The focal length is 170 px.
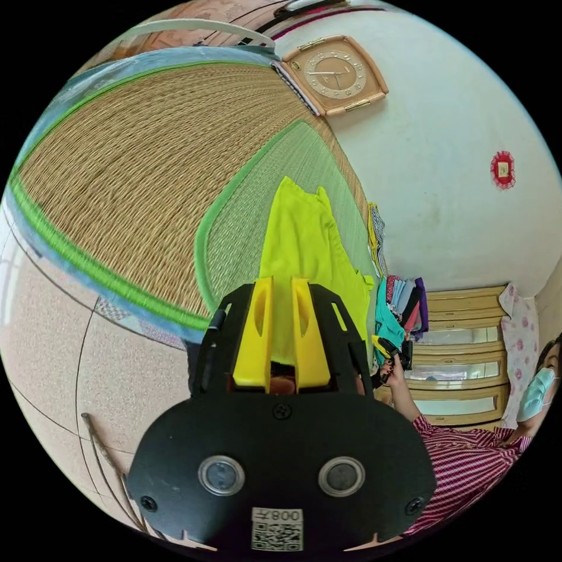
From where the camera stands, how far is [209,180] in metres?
0.20

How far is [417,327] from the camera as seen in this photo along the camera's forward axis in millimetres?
1365

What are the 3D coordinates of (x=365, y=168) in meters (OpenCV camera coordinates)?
(0.555, -0.750, 0.871)

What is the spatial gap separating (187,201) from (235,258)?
0.10 meters

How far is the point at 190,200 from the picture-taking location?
0.600 ft

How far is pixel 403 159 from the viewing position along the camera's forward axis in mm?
697

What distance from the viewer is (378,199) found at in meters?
1.04

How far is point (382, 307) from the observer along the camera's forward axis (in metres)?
1.08

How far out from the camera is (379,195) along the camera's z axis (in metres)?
1.01

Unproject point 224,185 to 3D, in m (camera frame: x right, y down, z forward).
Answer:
(-0.088, -0.148, 0.226)

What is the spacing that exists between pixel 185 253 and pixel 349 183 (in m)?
0.92

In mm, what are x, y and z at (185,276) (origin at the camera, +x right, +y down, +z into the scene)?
(-110, -5, 174)

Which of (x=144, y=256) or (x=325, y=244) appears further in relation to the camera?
(x=325, y=244)

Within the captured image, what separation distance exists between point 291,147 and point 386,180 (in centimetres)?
90.2

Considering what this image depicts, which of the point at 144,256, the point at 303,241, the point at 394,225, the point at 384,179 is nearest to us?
the point at 144,256

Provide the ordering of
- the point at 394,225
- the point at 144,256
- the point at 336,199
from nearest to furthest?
the point at 144,256, the point at 336,199, the point at 394,225

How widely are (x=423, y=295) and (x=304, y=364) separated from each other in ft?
6.51

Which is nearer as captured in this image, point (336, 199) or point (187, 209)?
point (187, 209)

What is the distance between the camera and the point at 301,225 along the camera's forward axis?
0.34 meters

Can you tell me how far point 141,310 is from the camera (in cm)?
14.5

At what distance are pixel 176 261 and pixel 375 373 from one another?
1304 mm

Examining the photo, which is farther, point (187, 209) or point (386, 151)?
point (386, 151)

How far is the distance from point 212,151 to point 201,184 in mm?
74
